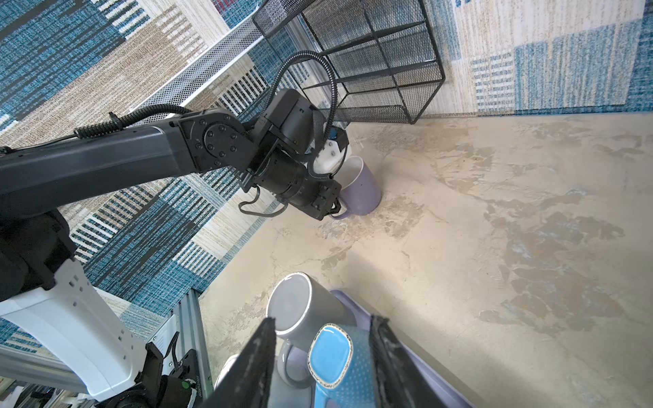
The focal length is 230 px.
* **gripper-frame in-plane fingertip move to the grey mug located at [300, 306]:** Left 2.5 cm, down 14.5 cm
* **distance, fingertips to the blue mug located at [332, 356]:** 16.6 cm
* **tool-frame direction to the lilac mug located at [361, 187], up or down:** Down
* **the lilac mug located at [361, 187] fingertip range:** 35.3 cm
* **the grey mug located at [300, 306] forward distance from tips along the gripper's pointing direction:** 13.3 cm
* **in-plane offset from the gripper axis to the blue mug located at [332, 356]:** Right 1.2 cm, down 14.6 cm
